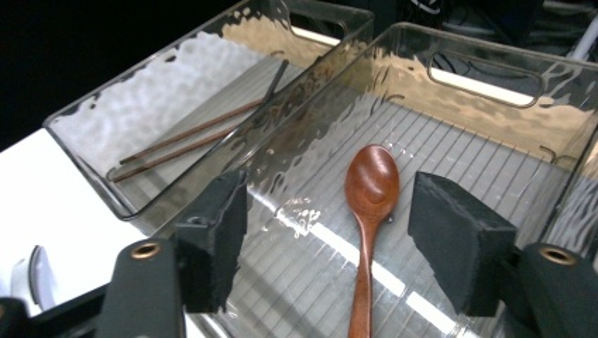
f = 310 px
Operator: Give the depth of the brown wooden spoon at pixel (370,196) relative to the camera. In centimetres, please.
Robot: 22.7 centimetres.
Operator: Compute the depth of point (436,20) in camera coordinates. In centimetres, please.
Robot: Its depth is about 139.4 centimetres.
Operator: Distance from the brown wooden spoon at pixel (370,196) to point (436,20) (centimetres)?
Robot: It comes to 148.0 centimetres.
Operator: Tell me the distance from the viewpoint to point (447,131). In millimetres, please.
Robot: 270 millimetres.
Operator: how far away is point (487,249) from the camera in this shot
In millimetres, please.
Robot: Estimated at 68 millimetres.
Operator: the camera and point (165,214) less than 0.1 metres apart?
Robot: No
